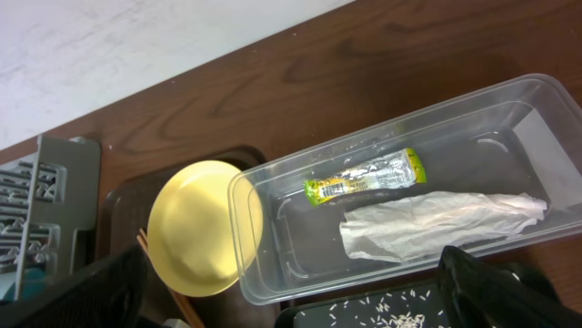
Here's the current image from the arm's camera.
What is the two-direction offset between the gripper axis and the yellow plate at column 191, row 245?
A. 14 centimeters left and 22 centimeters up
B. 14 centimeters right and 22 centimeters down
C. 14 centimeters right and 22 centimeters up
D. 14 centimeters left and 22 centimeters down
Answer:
D
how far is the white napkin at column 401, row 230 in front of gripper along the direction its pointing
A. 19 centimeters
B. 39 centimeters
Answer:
A
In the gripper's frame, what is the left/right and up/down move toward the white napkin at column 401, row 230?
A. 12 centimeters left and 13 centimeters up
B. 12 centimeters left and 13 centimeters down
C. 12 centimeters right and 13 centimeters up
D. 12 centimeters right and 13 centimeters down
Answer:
D
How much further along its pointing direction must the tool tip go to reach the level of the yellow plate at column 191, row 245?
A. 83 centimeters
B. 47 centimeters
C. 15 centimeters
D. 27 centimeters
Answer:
D
